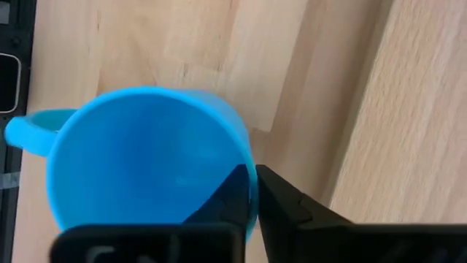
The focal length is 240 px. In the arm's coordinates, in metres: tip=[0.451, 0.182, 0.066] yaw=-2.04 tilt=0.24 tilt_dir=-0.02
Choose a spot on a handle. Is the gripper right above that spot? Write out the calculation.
Handle: at (31, 130)
Spot straight below the gripper: (256, 144)
Error right in the image ≈ -0.098 m
Error up in the image ≈ 0.020 m
Image right, in the arm's axes = (cos(yaw), sin(yaw)) = (cos(-2.04), sin(-2.04)) = (-0.452, -0.892)
Image up, in the arm's axes = (-sin(yaw), cos(yaw)) = (0.892, -0.452)
Move = error right × image right + error up × image up = -0.098 × (-0.452, -0.892) + 0.020 × (0.892, -0.452) = (0.062, 0.078) m
New position = tip + move = (0.451, 0.182) + (0.062, 0.078) = (0.513, 0.260) m
Distance to move = √(0.062² + 0.078²) = 0.100 m
Lined up (within 0.02 m)? 0.100 ≥ 0.02, so no
